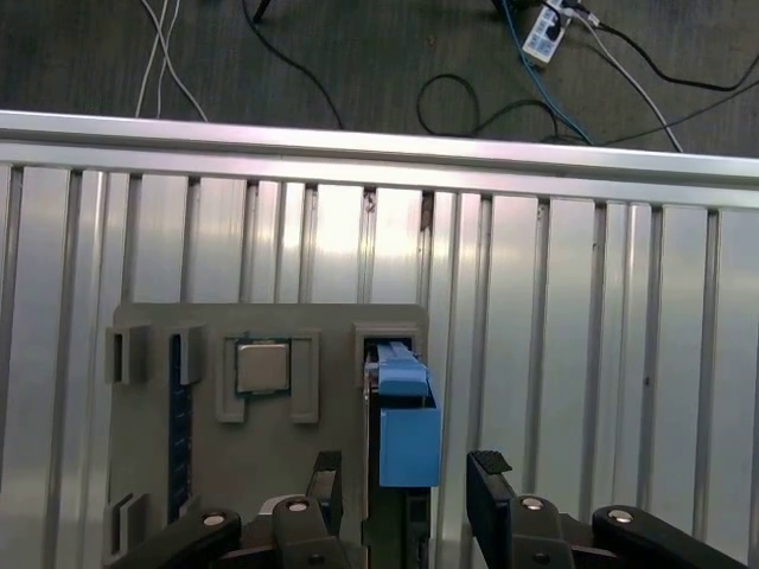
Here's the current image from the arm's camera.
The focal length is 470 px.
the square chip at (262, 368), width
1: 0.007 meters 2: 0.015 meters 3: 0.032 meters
3
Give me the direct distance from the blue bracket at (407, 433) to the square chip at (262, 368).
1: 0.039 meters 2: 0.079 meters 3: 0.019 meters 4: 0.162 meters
4
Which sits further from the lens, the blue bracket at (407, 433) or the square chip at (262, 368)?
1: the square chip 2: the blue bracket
1
